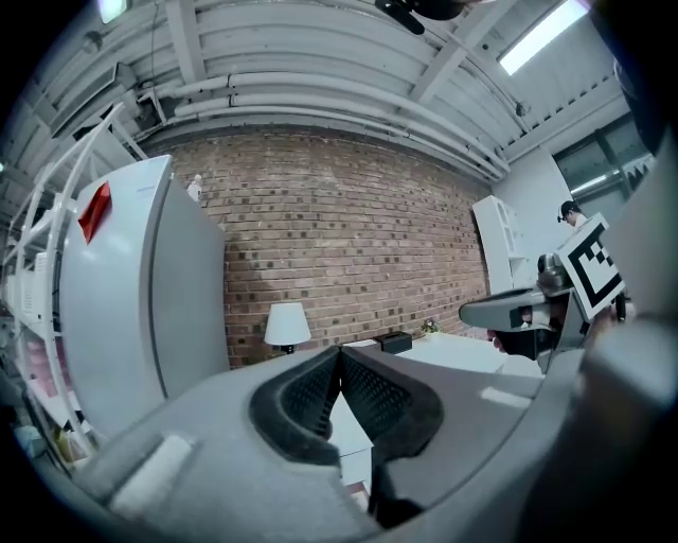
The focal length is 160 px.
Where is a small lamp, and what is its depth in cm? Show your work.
Pixel: (288, 331)
Endpoints: (266, 329), (308, 327)
Apparent span = √((308 - 266)² + (329 - 327)²) = 42 px
True span ≈ 18.2 cm
Distance from the camera = focal length × true span / apparent span = 160 × 18.2 / 42 = 69.3 cm
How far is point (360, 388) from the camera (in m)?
0.082
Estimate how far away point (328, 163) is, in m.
1.080
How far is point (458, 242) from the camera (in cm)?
136.0
